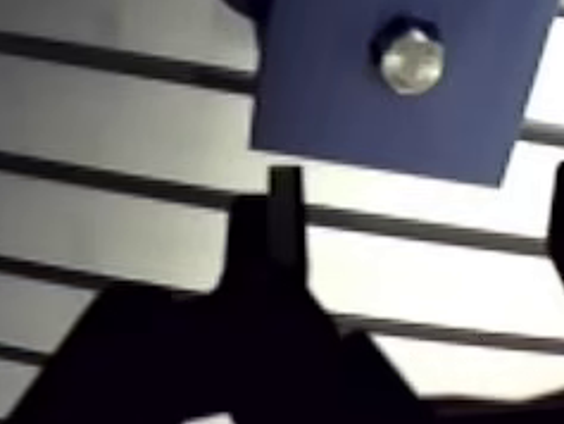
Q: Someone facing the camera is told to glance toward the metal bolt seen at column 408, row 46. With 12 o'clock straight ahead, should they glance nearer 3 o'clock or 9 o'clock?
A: 9 o'clock
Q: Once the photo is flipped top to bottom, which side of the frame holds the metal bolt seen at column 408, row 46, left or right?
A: Right
